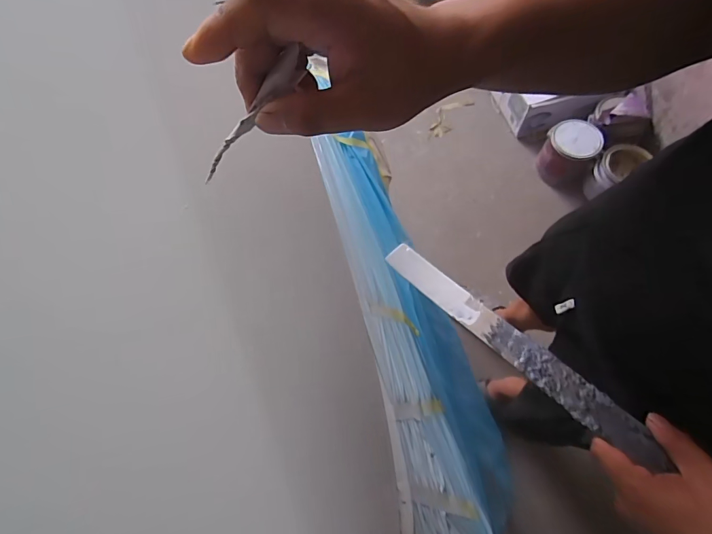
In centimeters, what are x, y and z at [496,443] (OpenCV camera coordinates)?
(20.4, 25.5, 58.3)

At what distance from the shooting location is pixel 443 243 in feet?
4.464

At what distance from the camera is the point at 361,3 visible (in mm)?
185

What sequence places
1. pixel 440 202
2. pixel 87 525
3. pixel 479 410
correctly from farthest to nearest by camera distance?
pixel 440 202, pixel 479 410, pixel 87 525

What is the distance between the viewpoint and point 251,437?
40.4 centimetres

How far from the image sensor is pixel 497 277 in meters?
1.327

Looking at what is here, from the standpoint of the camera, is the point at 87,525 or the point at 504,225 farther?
the point at 504,225

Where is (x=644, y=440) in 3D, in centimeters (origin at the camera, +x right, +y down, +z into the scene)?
(23.0, 13.8, 32.0)

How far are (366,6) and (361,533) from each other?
34.7cm

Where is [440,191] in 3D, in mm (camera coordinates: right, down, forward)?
(289, -256, 1372)

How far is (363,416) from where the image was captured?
16.65 inches

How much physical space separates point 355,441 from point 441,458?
8.3 cm

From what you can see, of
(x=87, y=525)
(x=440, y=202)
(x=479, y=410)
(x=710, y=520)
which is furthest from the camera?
(x=440, y=202)

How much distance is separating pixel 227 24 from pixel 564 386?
36.1 cm

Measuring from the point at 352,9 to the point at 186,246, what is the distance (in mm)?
804

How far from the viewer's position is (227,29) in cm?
18.2

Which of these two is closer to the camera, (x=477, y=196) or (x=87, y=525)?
(x=87, y=525)

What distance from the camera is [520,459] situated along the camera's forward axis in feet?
4.029

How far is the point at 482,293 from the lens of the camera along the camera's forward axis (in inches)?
51.45

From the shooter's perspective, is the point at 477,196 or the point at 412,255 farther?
the point at 477,196

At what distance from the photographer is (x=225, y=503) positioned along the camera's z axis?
0.341 m

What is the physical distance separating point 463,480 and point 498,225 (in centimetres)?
111.7

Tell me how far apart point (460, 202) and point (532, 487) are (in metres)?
0.910
